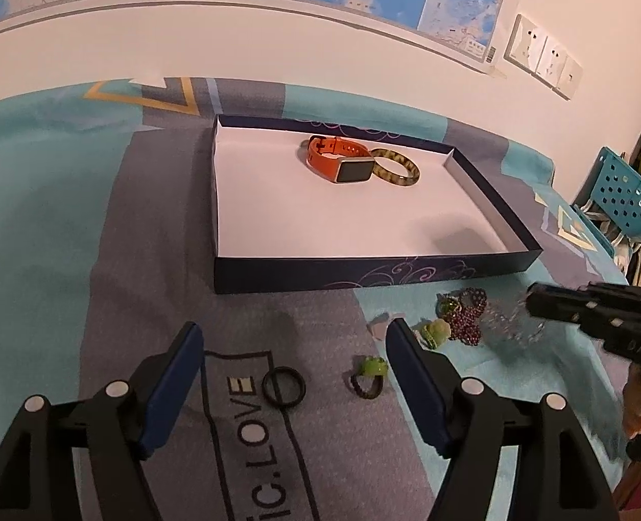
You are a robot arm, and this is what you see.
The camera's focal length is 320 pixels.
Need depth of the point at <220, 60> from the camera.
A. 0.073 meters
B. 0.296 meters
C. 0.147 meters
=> B.
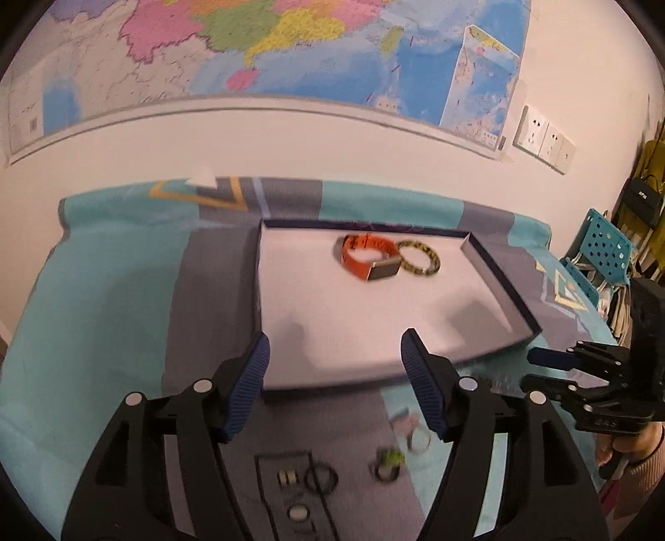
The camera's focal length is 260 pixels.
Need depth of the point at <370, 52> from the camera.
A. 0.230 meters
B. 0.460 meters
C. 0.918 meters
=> A.
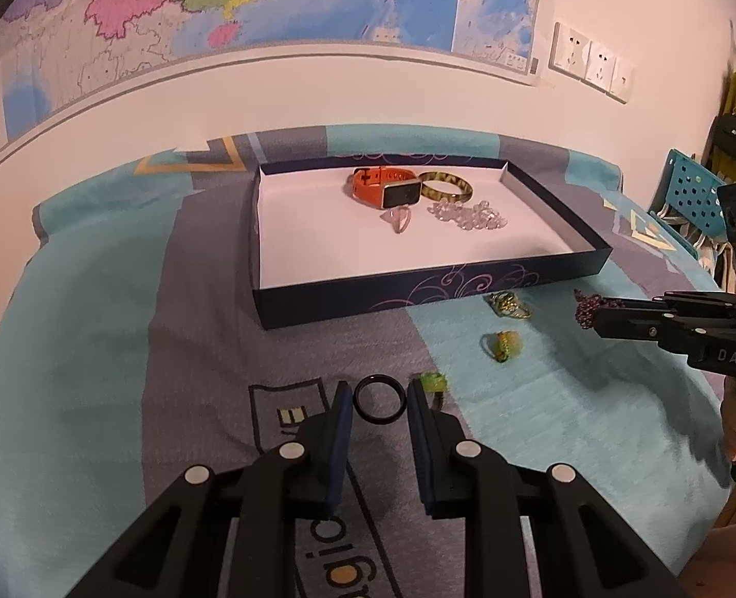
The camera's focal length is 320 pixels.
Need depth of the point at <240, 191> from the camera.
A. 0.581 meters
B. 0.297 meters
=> B.
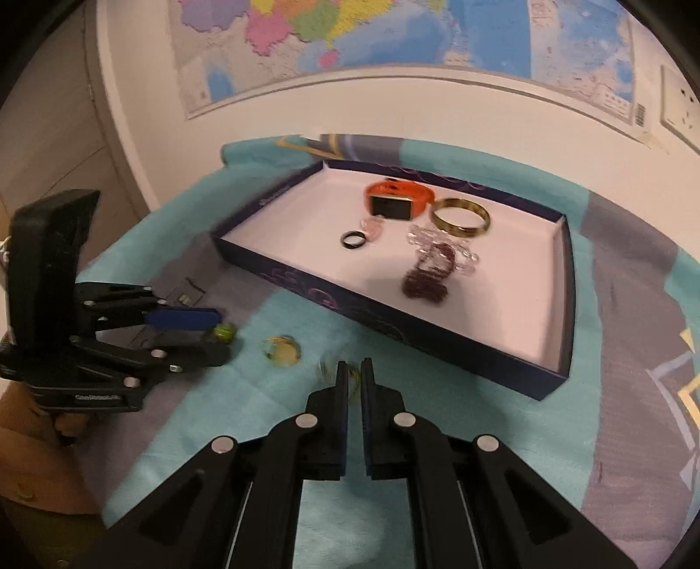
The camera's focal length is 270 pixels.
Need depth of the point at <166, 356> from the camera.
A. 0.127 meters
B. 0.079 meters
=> A.
